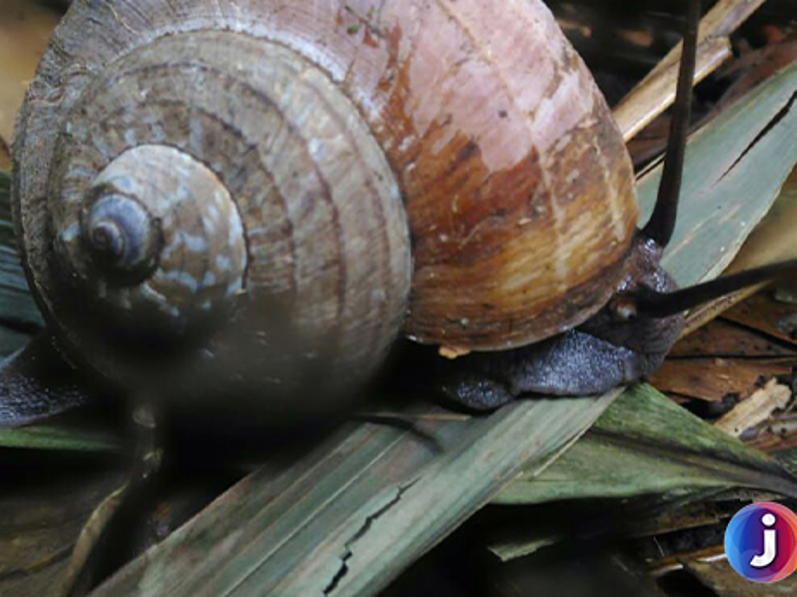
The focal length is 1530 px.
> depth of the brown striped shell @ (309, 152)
about 8.3 cm
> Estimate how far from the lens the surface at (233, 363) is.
about 8.5 cm
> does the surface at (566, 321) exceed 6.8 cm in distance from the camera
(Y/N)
Y
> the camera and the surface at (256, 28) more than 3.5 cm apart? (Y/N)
Y
